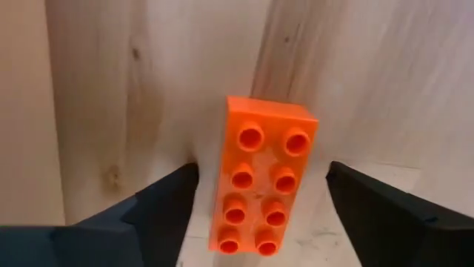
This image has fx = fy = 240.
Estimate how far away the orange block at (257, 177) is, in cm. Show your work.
Real size ≈ 2.9 cm
Opposite edges: (219, 173), (298, 183)
Apparent size = sqrt((298 - 219)^2 + (183 - 173)^2) = 80 px
Distance from the camera = focal length * real size / apparent size = 240 * 2.9 / 80 = 8.7 cm
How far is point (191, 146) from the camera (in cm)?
10.4
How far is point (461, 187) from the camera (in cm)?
13.5
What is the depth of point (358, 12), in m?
0.093
